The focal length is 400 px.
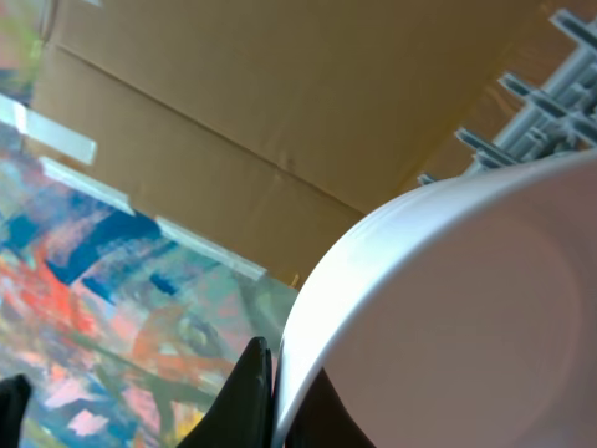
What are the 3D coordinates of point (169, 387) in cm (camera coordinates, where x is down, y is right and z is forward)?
(42.2, -33.3, 102.1)

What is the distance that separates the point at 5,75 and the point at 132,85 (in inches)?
8.87

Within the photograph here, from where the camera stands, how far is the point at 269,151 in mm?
670

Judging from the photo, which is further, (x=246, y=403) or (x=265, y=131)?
(x=265, y=131)

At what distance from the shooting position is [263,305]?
0.849 m

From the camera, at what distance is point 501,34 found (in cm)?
55.6

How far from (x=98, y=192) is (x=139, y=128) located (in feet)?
0.541

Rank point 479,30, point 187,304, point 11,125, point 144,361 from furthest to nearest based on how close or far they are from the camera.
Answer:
point 144,361, point 187,304, point 11,125, point 479,30

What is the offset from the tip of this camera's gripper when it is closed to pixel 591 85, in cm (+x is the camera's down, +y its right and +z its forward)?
(-15.2, 25.3, 25.8)

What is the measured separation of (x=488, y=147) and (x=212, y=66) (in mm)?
410

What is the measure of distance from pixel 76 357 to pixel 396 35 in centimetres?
102.3

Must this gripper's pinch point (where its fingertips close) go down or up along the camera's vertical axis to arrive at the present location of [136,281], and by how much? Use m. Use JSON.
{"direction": "down", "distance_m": 0.090}

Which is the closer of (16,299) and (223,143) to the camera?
(223,143)

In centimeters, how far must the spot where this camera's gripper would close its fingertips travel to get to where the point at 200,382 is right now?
100.4

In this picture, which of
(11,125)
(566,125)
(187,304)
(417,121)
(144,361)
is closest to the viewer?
(566,125)

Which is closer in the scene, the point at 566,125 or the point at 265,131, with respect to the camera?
the point at 566,125

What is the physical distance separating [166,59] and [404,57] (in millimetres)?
356

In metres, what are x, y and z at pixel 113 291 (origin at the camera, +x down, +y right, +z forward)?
(0.150, -0.409, 0.868)

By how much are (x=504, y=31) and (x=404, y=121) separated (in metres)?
0.169

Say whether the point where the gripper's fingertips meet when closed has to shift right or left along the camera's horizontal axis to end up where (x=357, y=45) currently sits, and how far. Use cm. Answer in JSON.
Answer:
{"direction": "right", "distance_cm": 9.0}

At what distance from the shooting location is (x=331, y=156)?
66.7 cm

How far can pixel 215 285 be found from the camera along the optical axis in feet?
2.730

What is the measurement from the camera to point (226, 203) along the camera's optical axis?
0.727m

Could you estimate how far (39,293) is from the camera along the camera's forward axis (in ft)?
2.923

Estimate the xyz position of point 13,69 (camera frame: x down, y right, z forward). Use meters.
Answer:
(-0.257, -0.473, 0.634)

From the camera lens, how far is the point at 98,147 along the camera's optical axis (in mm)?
693

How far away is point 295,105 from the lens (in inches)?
24.73
